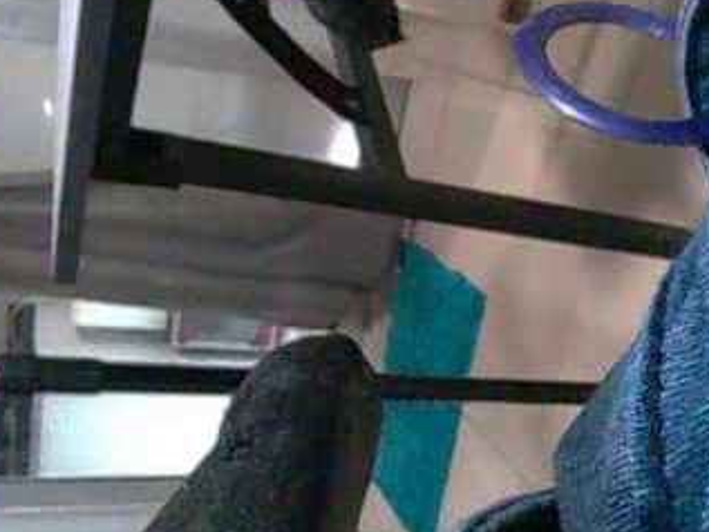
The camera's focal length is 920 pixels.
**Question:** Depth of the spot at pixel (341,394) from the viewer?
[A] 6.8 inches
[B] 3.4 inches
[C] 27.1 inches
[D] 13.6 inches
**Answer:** [B]

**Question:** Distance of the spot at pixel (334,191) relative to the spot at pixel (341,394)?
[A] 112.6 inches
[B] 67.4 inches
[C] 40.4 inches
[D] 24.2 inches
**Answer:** [D]

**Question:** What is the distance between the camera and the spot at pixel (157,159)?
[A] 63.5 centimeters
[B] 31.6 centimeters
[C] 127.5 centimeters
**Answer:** [A]

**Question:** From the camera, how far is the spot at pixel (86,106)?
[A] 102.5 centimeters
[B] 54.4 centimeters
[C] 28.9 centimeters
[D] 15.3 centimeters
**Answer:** [B]

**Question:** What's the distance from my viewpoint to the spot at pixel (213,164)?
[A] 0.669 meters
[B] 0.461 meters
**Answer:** [A]

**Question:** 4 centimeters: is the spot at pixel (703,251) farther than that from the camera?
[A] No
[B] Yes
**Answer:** [B]

